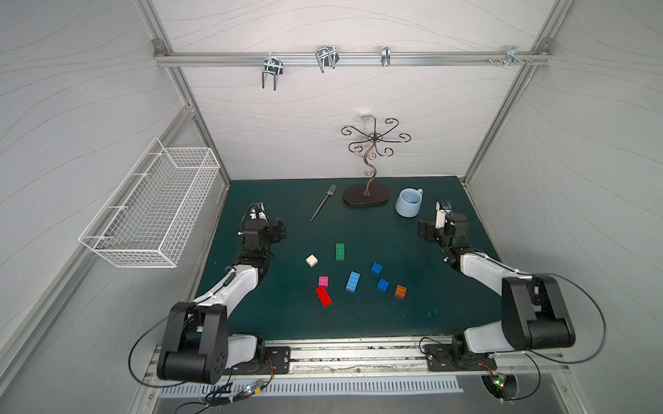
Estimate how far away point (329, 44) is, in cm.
81.4
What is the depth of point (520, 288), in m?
0.466
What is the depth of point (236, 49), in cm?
81.3
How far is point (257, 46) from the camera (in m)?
0.805
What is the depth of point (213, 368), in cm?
41.3
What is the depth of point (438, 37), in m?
0.806
